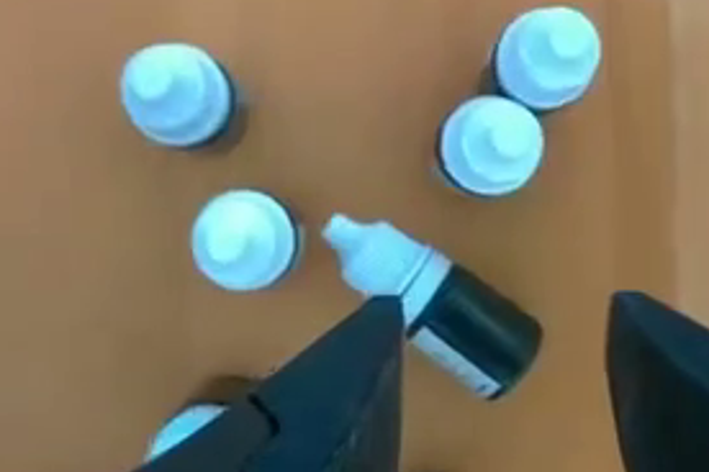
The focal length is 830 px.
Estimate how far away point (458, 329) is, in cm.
16.1
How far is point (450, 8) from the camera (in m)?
0.18
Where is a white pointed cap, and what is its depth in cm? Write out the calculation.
Location: (491, 142)
Edges: (440, 146), (543, 146)
Size in the image = 543 - 440 = 103 px
True size ≈ 1.8 cm
Distance = focal length · true size / size in the image = 830 · 1.8 / 103 = 14.5 cm
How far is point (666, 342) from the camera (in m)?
0.09
